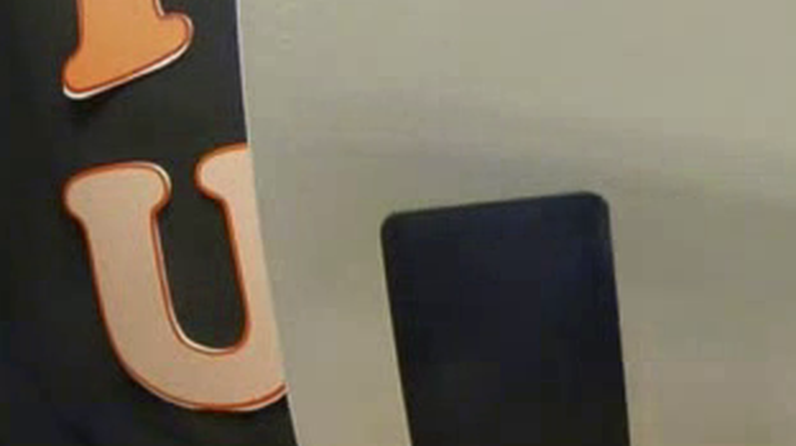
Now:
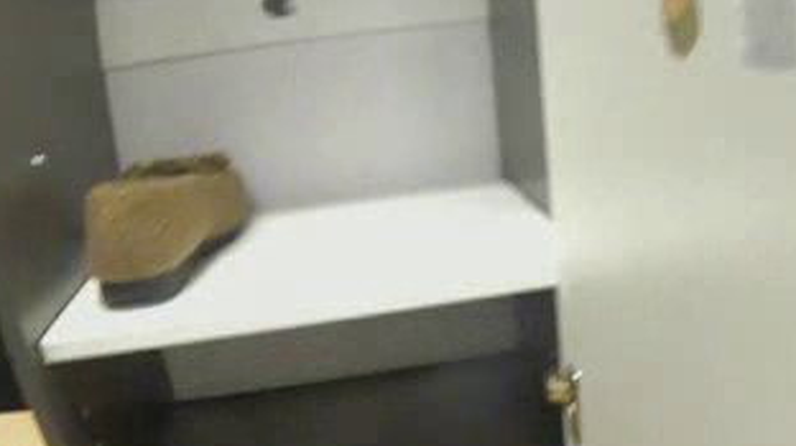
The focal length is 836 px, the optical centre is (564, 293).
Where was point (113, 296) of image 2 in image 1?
out of view
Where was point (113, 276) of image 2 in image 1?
out of view
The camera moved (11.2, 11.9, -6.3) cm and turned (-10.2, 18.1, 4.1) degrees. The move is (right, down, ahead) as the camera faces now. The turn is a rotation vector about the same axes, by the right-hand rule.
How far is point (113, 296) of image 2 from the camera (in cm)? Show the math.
Same point in image 1: out of view, so can't triangulate
Depth ≈ 45.9 cm
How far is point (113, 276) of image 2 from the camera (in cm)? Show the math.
Same point in image 1: out of view, so can't triangulate
Depth ≈ 44.8 cm
